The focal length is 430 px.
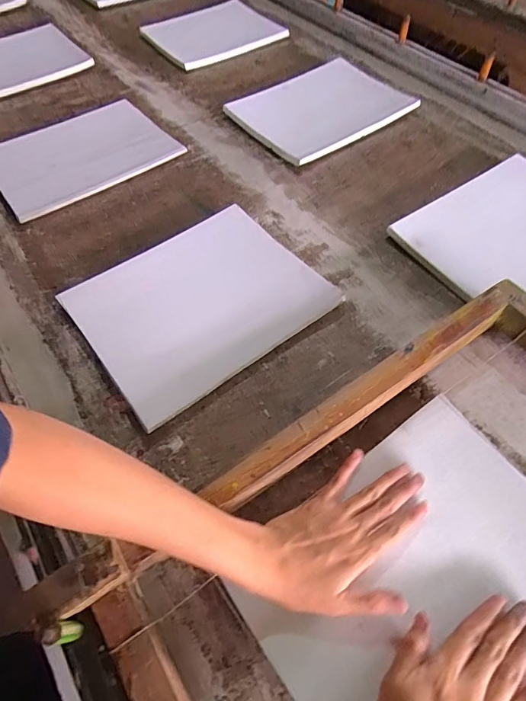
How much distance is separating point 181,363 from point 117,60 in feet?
2.565

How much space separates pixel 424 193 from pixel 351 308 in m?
0.247

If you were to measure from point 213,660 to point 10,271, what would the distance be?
0.510 m

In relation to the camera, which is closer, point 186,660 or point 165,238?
point 186,660

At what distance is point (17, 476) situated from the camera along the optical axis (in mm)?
238

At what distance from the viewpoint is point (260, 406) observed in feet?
1.498

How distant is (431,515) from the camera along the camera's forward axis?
37.7cm

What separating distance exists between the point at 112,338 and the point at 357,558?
13.61 inches

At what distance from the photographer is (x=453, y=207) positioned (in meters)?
0.593

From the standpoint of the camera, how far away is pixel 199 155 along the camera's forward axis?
707 mm

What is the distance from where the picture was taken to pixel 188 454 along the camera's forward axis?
1.408 ft

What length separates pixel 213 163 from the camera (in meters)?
0.693

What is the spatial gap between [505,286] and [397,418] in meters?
0.191

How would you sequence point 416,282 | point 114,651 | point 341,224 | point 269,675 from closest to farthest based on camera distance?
point 114,651 → point 269,675 → point 416,282 → point 341,224

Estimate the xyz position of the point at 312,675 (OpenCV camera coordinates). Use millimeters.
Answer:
(37, 246, 326)

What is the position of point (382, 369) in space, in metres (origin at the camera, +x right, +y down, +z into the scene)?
(0.117, 0.018, 0.422)

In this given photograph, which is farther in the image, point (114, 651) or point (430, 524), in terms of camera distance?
point (430, 524)

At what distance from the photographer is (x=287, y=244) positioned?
0.587 m

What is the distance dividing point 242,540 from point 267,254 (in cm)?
35.9

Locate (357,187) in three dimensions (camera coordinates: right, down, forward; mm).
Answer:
(144, -249, 653)

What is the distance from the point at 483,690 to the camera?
0.297m

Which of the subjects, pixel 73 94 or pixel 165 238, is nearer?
pixel 165 238

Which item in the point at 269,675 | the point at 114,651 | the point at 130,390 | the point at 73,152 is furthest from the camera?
the point at 73,152
